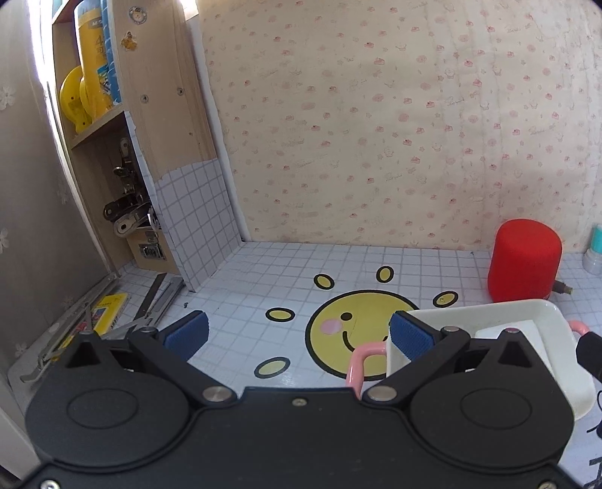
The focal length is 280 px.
depth margin pixel x=456, y=266 over pixel x=137, y=429:
26.6 centimetres
depth margin pixel x=200, y=28 over pixel x=405, y=28:
7.3 centimetres
pixel x=363, y=91 depth (from camera):
27.2 centimetres
